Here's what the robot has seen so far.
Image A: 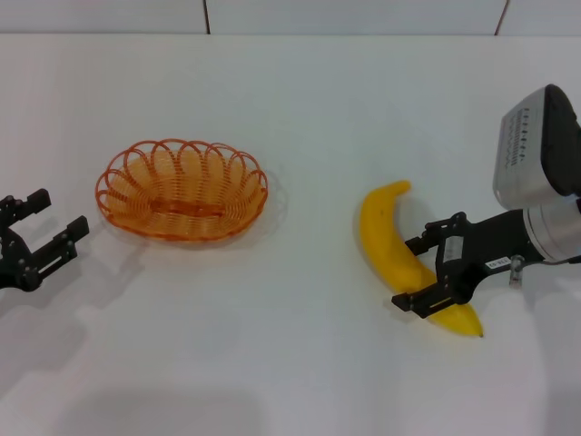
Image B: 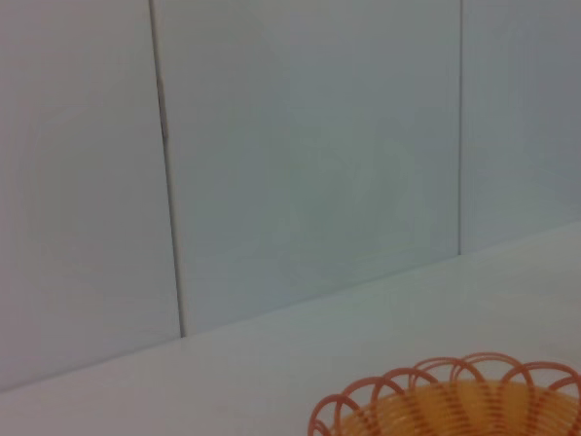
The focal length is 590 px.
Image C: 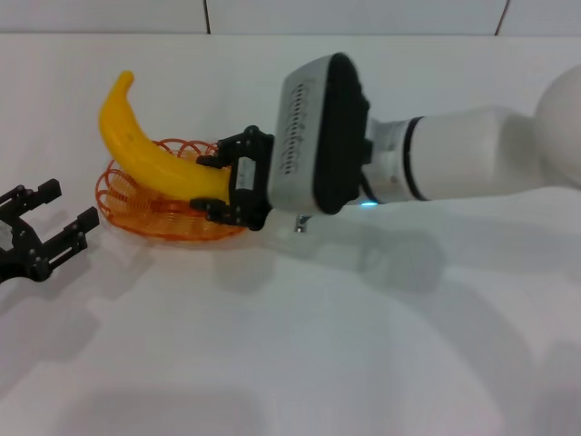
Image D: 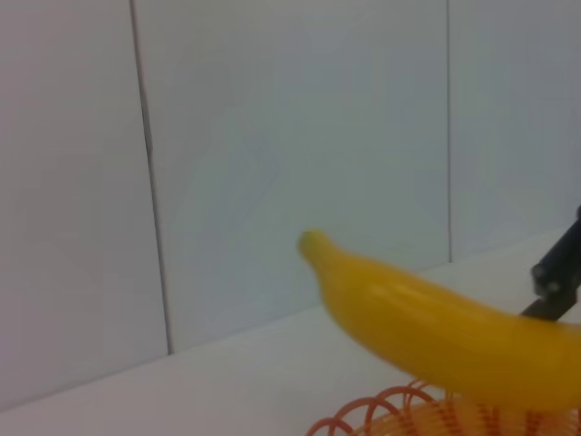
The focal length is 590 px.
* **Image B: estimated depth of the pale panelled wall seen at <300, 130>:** 57 centimetres
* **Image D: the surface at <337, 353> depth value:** 51 centimetres
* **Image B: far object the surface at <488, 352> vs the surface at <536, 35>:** The surface at <536, 35>
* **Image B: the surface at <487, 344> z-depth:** 50 centimetres
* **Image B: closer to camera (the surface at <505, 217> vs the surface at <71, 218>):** The surface at <71, 218>
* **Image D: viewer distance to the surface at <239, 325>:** 57 centimetres
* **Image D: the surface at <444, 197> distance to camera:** 72 centimetres
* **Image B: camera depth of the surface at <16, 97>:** 42 centimetres
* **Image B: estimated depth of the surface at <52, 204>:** 45 centimetres
